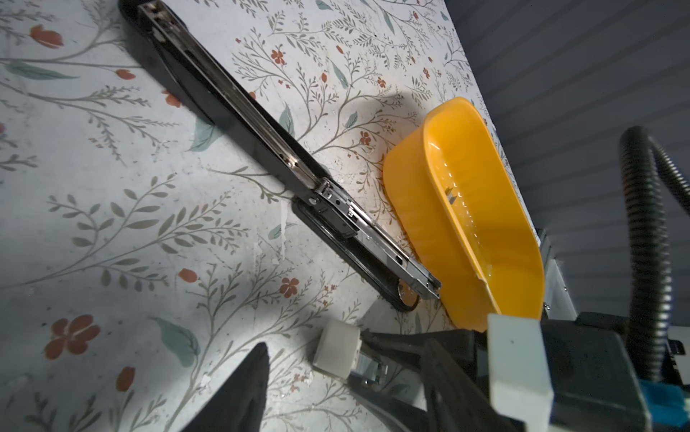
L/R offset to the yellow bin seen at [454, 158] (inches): right: 6.0
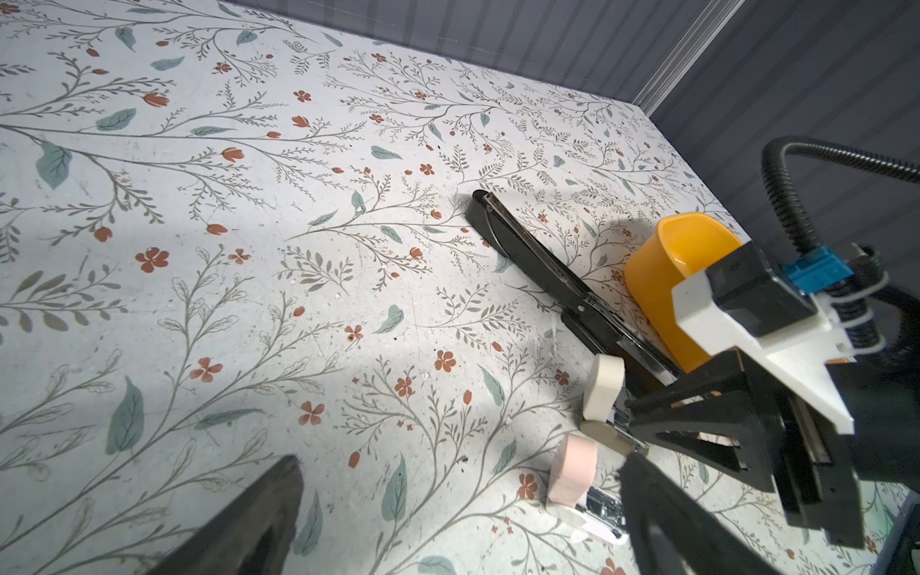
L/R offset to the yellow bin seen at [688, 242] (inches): right: 11.6
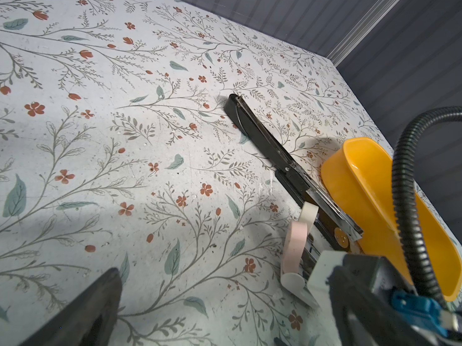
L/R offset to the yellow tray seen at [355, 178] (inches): right: 8.1
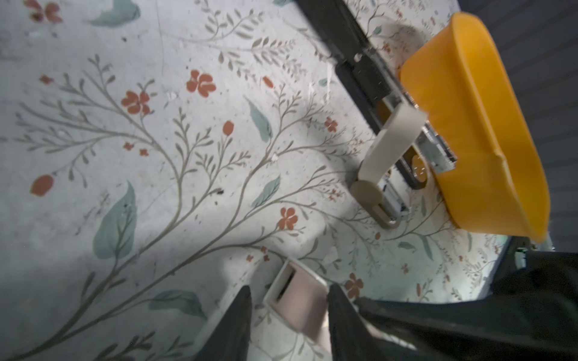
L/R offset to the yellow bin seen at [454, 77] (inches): right: 6.5
